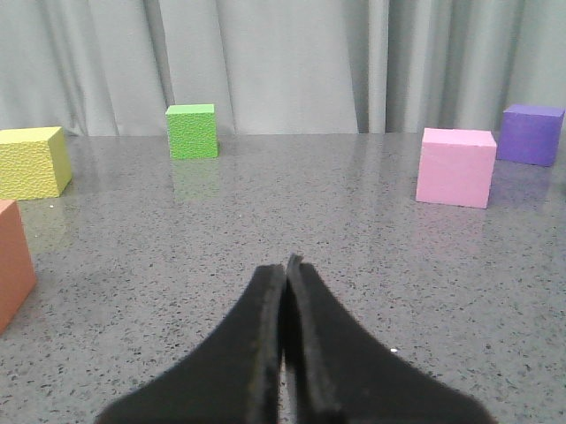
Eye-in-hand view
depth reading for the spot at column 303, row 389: 74 mm
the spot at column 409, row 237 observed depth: 352 mm
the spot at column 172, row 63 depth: 640 mm
